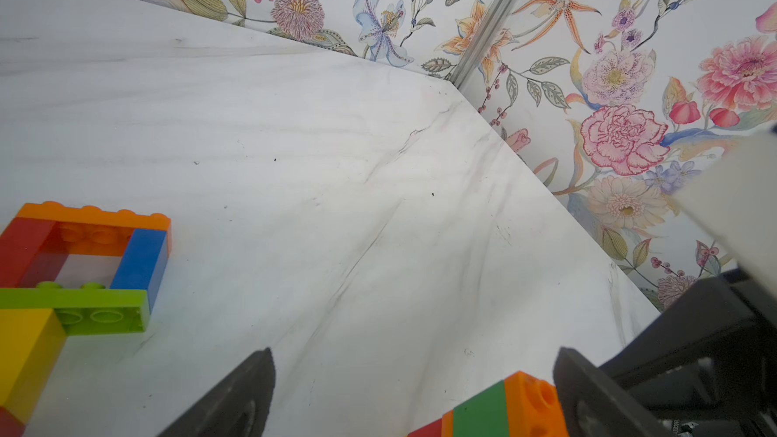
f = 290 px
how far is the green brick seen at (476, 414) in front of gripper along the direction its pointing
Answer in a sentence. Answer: The gripper's remaining advance to be level with the green brick seen at (476, 414) is 0.9 centimeters.
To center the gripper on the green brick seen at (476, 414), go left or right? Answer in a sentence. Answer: The green brick seen at (476, 414) is positioned to the gripper's right.
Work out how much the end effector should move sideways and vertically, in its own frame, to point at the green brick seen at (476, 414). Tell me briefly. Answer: Shift 2.5 centimeters right and 4.0 centimeters down.
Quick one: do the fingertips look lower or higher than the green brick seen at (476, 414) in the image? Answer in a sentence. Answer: The fingertips are higher in the image.
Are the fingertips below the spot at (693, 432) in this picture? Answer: No.
